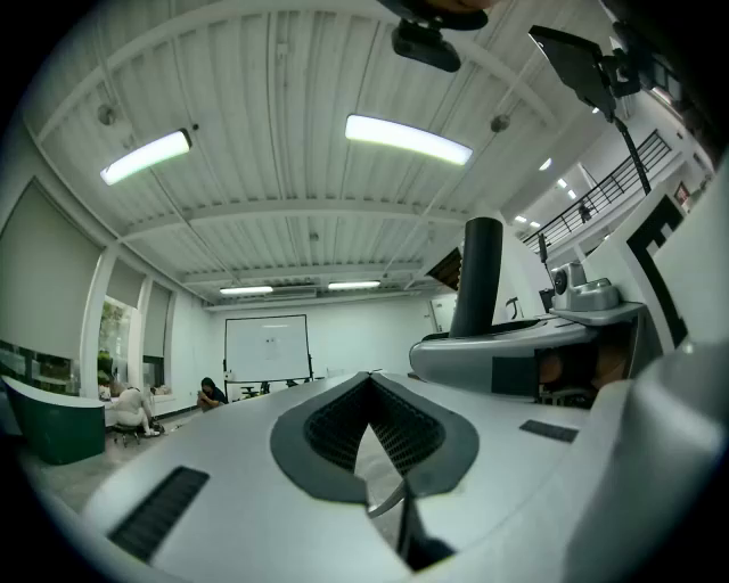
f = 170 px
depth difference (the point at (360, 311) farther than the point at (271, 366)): 2.61 m
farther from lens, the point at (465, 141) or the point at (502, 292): the point at (502, 292)
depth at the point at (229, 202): 1.57 m
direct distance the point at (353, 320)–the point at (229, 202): 3.68 m
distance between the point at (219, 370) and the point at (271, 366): 2.78 m
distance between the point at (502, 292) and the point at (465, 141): 2.13 m
